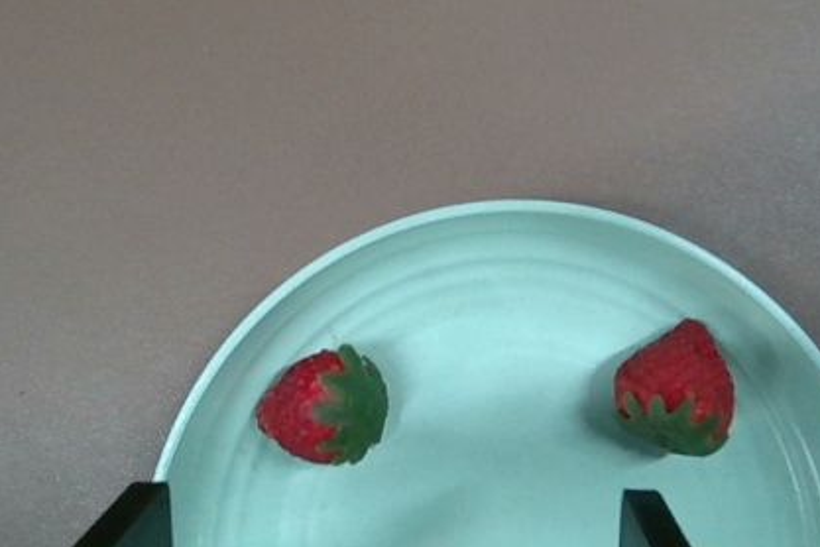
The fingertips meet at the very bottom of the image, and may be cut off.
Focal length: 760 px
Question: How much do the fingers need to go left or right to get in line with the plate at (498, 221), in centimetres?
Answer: Right: 2.5 centimetres.

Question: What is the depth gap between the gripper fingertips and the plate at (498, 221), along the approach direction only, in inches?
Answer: 2.0 inches.

